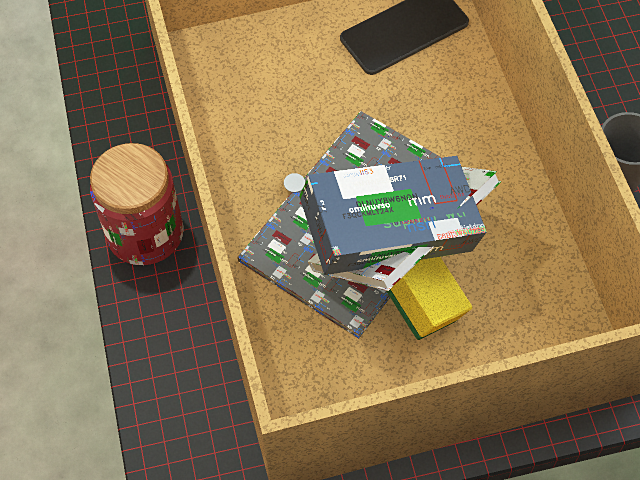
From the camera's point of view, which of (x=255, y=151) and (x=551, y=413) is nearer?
(x=551, y=413)

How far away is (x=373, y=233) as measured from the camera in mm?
1166

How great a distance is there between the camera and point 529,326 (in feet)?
4.18

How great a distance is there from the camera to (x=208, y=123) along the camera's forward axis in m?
1.40

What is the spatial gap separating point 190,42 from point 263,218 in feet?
0.86

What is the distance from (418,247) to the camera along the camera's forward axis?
118.2 centimetres

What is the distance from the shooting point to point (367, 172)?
119.9 cm

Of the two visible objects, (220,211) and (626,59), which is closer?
(220,211)

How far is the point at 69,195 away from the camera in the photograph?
7.682 ft

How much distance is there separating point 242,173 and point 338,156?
111mm

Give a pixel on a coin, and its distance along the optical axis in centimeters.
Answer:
(294, 182), 134.7 centimeters

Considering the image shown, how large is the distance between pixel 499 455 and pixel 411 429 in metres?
0.12

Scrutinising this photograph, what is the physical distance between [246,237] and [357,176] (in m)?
0.19

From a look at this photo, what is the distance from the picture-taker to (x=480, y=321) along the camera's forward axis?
4.189 feet

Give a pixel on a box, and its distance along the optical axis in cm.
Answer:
(390,213), 118.2 cm

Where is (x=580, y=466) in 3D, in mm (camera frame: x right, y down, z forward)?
(446, 388, 2066)

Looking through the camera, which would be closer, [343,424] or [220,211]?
[343,424]

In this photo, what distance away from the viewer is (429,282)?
123.9cm

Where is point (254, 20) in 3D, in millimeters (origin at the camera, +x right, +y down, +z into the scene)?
(-80, -269, 1476)
